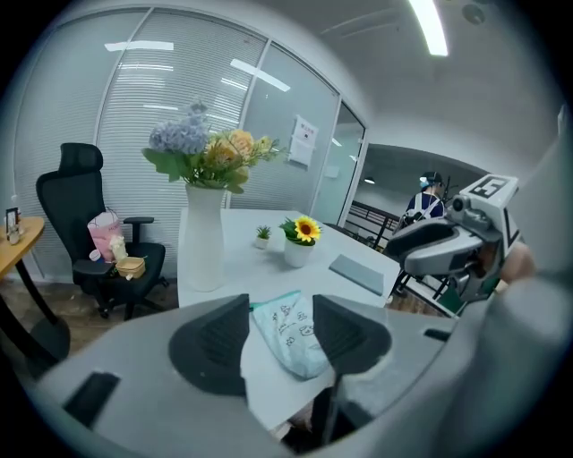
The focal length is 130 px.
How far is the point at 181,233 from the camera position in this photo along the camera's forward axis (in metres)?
0.490

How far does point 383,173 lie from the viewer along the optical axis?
102.03 inches

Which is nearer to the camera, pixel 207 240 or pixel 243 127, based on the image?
pixel 207 240

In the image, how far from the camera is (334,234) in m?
0.907

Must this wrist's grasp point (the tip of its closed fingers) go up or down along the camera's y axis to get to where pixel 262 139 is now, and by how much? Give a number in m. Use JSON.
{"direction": "up", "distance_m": 0.240}

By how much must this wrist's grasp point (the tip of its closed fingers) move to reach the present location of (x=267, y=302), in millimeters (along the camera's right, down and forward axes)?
(-49, 112, 168)

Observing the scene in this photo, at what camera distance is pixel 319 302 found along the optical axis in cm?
8.7

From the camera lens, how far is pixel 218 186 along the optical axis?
221 mm

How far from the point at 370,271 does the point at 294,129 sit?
1.431 metres

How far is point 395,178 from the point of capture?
2.409 meters

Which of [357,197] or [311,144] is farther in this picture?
[357,197]

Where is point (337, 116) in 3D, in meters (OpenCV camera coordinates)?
(0.748, -1.608, 1.526)

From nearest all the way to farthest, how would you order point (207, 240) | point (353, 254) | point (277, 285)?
point (207, 240) < point (277, 285) < point (353, 254)

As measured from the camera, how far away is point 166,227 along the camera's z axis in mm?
884

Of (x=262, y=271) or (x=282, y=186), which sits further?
(x=282, y=186)

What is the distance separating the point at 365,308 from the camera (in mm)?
63

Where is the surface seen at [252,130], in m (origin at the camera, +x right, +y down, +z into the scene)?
(-0.283, -0.863, 1.004)

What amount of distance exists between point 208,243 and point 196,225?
43 millimetres

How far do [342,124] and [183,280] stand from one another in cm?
247.1

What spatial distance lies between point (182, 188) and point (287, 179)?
102.0 cm

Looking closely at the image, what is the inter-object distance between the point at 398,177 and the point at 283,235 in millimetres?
3211

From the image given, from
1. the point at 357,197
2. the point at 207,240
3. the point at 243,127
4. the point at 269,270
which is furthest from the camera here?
the point at 357,197

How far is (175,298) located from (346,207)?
285.6cm

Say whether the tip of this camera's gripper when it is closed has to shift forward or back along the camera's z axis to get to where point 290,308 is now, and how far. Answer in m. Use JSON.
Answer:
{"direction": "forward", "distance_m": 0.163}

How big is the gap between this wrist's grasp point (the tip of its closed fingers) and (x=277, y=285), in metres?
0.274

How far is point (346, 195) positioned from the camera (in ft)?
7.831

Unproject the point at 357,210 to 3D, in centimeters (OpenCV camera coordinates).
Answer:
(166.4, -42.7, 288.7)
